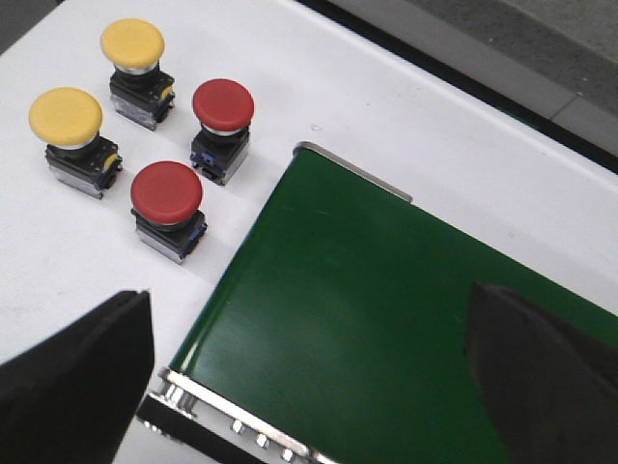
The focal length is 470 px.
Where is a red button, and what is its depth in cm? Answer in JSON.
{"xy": [166, 188], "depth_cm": 26.2}
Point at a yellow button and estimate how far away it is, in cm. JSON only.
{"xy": [65, 116], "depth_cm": 26.7}
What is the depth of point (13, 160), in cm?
32.6
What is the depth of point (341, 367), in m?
0.249
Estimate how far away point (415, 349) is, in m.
0.262
